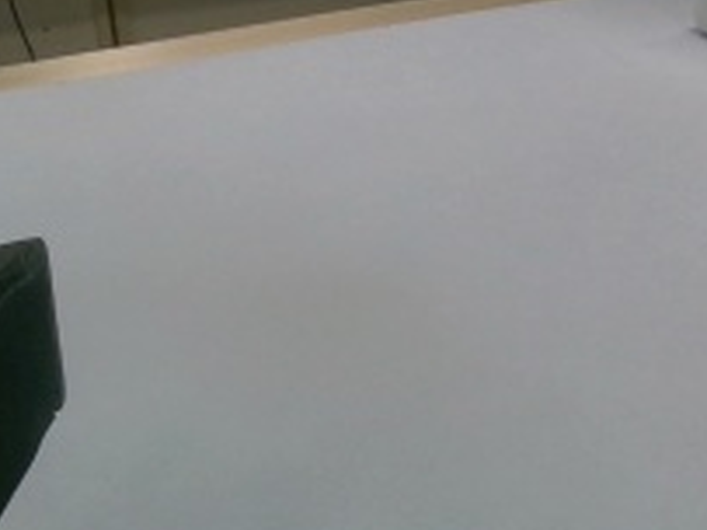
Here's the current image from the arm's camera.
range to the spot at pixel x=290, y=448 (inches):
7.7
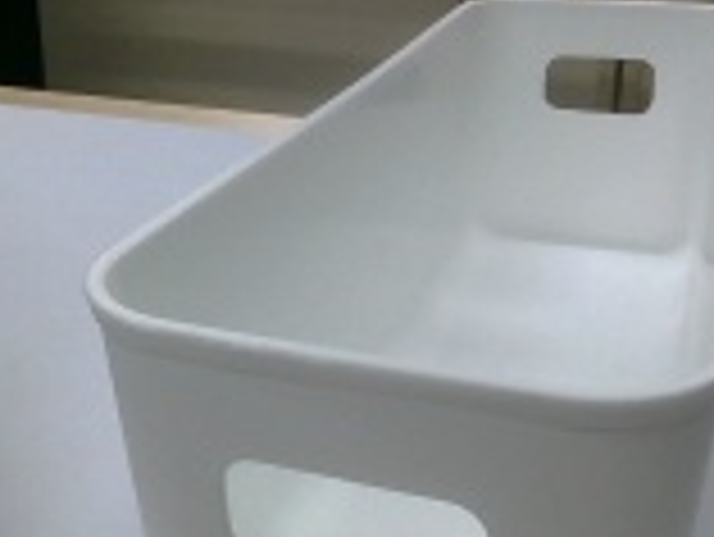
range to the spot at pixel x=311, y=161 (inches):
9.3
